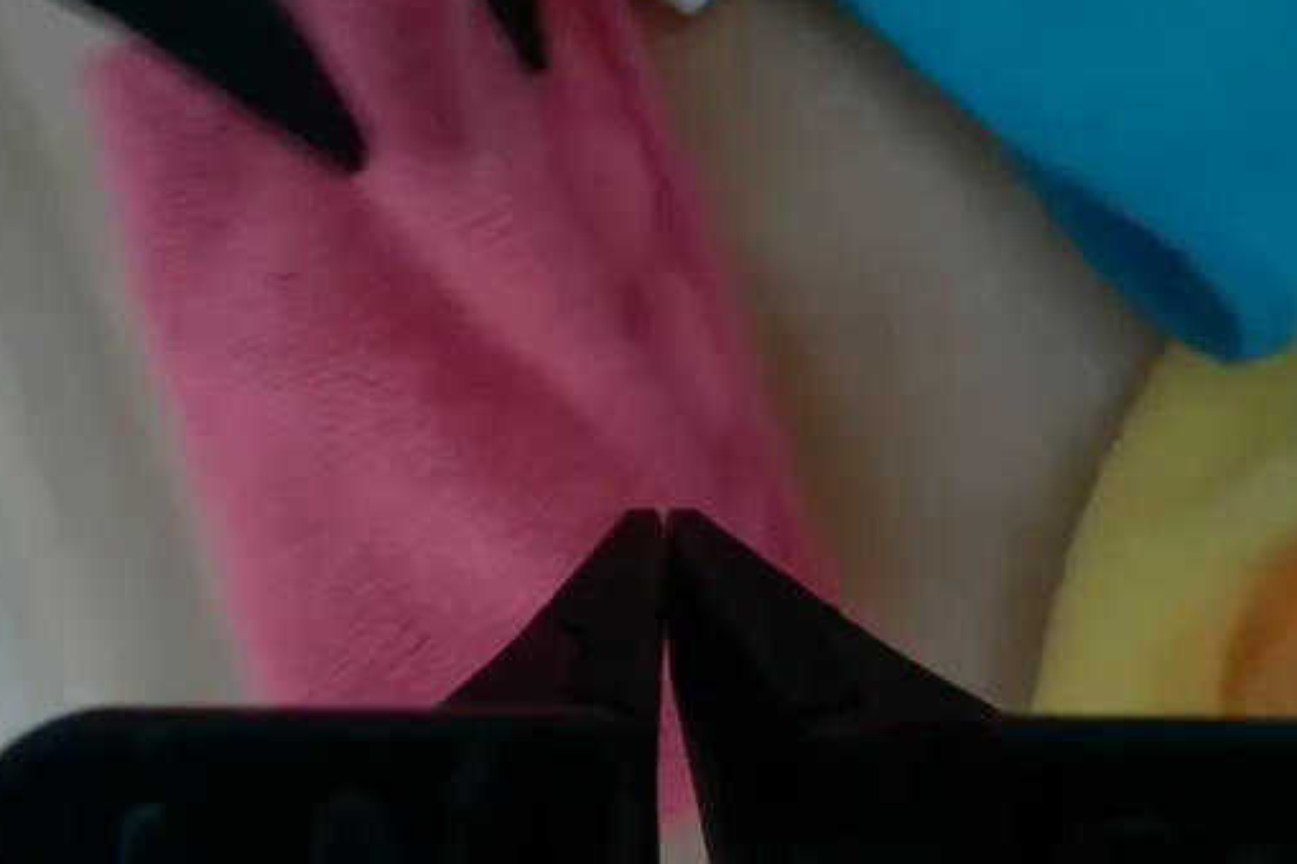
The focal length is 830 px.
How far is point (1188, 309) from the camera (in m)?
0.115
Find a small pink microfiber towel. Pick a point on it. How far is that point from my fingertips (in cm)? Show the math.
Where the fingertips would meet: at (676, 556), depth ≈ 11.0 cm
Small pink microfiber towel: at (444, 332), depth ≈ 14.2 cm
Ahead = object depth − fingertip depth = 14.2 − 11.0 = 3.2 cm
Right of the fingertips ≈ -3.7 cm
Down from the fingertips ≈ -3.3 cm
Straight-line distance = √(ahead² + right² + down²) = √(3.2² + (-3.7)² + (-3.3)²) = 5.9 cm
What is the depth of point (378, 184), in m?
0.145
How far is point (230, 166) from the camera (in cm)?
15.4
